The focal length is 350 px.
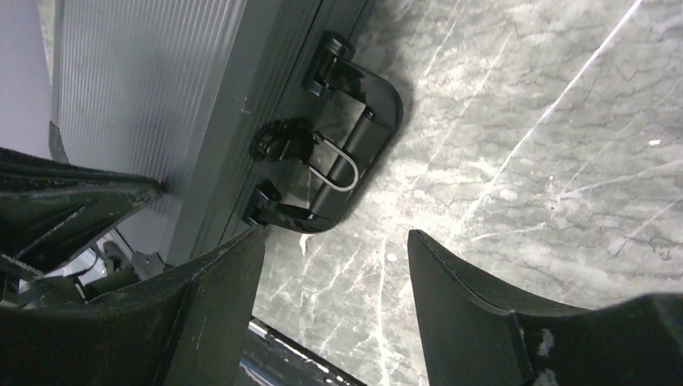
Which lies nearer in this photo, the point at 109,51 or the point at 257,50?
the point at 257,50

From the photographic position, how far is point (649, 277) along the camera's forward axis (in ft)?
0.611

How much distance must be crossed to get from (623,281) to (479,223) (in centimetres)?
8.2

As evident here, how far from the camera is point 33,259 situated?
8.05 inches

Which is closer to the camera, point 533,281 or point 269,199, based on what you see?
point 533,281

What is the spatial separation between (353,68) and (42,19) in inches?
21.87

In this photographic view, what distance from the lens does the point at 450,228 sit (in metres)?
0.240

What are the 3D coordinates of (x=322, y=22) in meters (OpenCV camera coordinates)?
(-0.014, -0.095, 0.197)

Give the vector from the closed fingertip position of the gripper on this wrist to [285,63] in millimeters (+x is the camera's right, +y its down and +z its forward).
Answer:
(-30, -91, 49)

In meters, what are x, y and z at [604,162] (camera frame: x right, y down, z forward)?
(0.138, -0.016, 0.186)

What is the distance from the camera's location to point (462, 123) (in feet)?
0.724

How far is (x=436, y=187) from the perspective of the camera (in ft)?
0.784

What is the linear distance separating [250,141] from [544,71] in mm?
177

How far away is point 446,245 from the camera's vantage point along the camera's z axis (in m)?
0.245

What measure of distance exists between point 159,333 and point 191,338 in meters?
0.015

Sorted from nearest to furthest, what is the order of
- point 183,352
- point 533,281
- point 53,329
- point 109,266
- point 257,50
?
point 53,329 → point 183,352 → point 257,50 → point 533,281 → point 109,266

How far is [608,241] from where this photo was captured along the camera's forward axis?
19.3cm

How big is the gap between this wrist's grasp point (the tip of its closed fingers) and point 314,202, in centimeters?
12.3

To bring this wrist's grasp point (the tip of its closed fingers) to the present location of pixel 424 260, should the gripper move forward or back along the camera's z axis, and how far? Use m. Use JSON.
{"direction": "back", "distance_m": 0.032}

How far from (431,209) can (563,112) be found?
9.9cm

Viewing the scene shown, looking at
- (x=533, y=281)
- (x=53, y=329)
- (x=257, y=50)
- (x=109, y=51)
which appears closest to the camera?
(x=53, y=329)

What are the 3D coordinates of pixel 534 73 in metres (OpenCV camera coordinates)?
(0.104, -0.066, 0.194)

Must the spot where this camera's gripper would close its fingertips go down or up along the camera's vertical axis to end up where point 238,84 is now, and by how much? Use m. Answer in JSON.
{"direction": "up", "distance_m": 0.076}

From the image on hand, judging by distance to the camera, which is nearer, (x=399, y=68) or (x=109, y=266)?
(x=399, y=68)

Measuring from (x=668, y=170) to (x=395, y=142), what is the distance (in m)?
0.149

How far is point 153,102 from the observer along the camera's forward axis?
8.81 inches

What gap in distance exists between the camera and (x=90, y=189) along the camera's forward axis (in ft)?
0.674
